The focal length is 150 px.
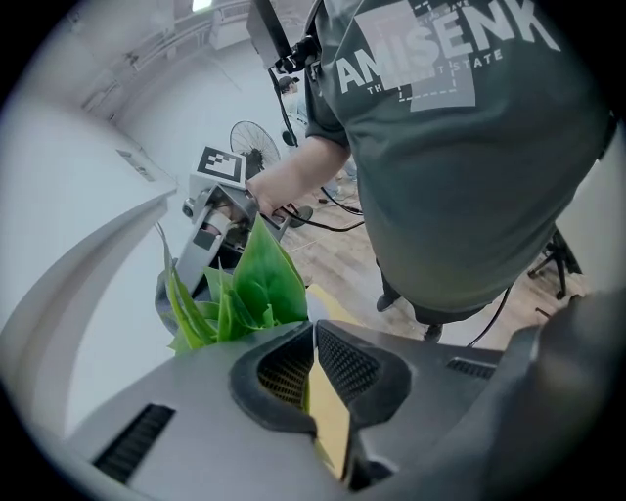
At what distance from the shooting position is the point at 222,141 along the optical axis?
1.758 meters

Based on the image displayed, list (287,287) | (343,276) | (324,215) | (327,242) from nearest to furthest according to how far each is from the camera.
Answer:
1. (287,287)
2. (343,276)
3. (327,242)
4. (324,215)

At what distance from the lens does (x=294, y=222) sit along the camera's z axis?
6.940ft

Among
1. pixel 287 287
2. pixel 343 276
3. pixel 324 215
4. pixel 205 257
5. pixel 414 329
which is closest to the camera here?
pixel 287 287

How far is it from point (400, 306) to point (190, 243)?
4.020 ft

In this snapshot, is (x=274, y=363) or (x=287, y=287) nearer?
(x=274, y=363)

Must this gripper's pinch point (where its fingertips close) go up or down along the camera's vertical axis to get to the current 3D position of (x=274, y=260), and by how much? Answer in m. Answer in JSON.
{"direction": "up", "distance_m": 0.045}

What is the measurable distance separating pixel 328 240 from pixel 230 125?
7.622 feet

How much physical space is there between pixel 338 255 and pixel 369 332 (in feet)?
4.660

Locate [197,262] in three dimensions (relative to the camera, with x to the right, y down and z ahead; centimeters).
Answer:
(-11.4, 1.3, 12.3)

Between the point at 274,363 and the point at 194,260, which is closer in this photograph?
the point at 274,363

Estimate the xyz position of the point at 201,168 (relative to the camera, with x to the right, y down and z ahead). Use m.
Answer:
(-0.128, -0.092, 0.133)

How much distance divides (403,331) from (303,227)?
5.315 feet

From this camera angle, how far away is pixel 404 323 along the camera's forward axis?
891 mm

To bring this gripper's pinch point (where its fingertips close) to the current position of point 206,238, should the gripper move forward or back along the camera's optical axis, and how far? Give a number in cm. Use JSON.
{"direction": "forward", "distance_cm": 2.2}

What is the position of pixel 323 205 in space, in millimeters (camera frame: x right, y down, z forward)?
(140, -616, 2049)

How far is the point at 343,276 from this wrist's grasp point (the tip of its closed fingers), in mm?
1271

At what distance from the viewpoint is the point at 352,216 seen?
5.502 ft

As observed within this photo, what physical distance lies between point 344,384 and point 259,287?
0.299ft

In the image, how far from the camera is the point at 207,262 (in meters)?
0.131

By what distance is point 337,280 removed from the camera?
1345 millimetres

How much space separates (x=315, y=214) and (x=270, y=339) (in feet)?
6.626

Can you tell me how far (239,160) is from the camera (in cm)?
17.1

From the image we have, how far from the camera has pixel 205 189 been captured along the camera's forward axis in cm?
14.8

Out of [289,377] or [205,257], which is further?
[205,257]

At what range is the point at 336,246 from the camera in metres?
1.561

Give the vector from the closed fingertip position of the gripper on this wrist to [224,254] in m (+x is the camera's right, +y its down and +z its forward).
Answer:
(-0.124, -0.046, 0.066)
